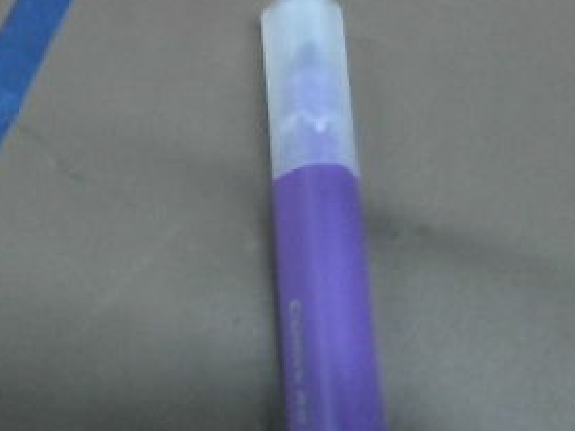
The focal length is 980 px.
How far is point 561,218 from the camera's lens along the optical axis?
0.18 metres

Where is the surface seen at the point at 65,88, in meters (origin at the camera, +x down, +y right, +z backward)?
(-0.023, -0.041, -0.179)

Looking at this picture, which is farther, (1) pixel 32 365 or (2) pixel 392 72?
(2) pixel 392 72

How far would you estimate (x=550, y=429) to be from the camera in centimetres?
17.0

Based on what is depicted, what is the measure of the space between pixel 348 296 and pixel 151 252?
36 millimetres

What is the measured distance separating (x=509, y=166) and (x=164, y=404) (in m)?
0.08

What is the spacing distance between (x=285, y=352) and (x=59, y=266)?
0.04m

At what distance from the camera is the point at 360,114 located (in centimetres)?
18.5

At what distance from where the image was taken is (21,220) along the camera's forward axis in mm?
171

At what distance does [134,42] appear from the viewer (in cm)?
18.4

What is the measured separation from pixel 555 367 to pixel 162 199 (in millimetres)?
76

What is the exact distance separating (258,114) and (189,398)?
54 millimetres

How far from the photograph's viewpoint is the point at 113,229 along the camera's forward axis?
173 millimetres

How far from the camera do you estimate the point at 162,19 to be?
0.19 m

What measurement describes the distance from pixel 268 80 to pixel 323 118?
1.6 cm

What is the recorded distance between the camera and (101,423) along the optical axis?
163 mm

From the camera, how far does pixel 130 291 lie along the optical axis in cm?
17.0

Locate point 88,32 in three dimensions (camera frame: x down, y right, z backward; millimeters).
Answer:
(-35, -38, -183)

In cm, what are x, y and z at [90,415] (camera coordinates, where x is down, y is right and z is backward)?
(3.3, -3.3, -16.3)

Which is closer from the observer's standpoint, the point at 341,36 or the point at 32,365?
the point at 32,365
